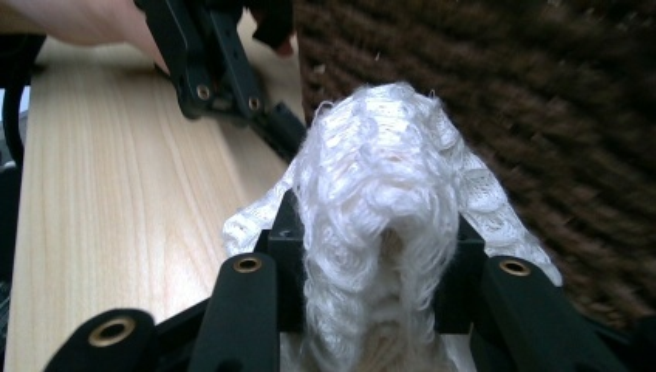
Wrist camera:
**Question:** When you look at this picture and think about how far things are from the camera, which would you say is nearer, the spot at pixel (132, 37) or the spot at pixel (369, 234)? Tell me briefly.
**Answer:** the spot at pixel (369, 234)

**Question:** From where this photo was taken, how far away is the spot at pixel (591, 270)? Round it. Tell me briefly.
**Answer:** Around 9 centimetres.

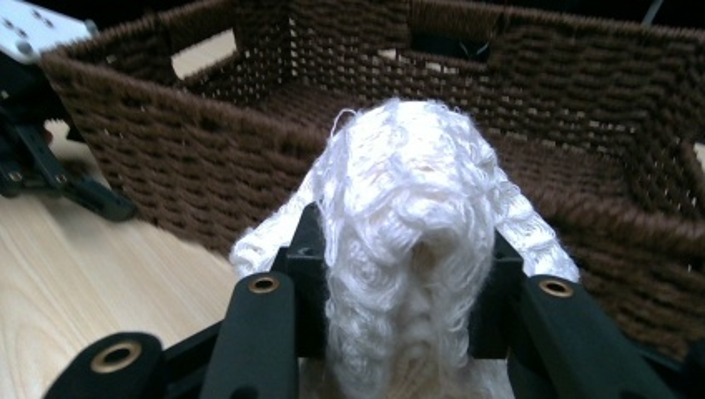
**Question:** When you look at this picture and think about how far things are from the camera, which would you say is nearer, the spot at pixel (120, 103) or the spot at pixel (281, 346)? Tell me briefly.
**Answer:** the spot at pixel (281, 346)

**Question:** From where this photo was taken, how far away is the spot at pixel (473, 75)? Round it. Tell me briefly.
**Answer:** Around 35 centimetres.

